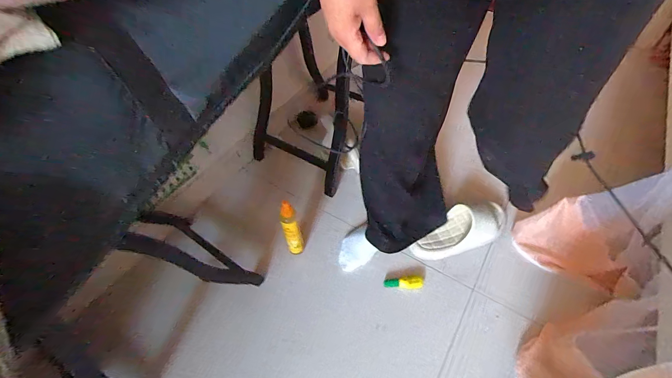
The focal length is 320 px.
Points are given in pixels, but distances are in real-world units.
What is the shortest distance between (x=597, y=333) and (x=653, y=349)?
100 mm

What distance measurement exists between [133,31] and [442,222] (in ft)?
2.550

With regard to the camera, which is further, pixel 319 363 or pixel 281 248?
pixel 281 248

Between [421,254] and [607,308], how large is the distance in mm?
383

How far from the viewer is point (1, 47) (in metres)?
0.298

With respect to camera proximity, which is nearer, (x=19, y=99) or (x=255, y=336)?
(x=19, y=99)

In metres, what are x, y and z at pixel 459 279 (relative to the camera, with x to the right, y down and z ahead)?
(0.317, 0.234, 0.813)

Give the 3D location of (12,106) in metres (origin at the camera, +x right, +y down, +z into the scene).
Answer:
(-0.304, -0.078, 0.297)

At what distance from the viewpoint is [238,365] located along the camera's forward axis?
2.467 feet

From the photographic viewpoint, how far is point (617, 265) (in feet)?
2.353

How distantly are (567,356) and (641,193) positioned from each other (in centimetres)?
34.9

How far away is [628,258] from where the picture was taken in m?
0.694

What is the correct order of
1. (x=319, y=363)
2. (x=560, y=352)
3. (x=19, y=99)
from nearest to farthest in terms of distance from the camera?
(x=19, y=99) → (x=560, y=352) → (x=319, y=363)

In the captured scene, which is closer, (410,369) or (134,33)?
(134,33)

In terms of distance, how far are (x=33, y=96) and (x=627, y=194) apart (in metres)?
0.953

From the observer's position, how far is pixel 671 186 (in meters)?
0.568

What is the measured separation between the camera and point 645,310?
547 millimetres

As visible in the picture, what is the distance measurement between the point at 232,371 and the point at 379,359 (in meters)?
0.350

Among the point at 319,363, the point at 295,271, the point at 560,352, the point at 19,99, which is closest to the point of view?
the point at 19,99

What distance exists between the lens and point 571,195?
31.20 inches

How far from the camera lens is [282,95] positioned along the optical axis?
1.048 m

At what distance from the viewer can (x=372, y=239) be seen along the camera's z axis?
843 millimetres

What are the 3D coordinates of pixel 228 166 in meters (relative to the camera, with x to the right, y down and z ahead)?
(-0.340, -0.071, 0.999)
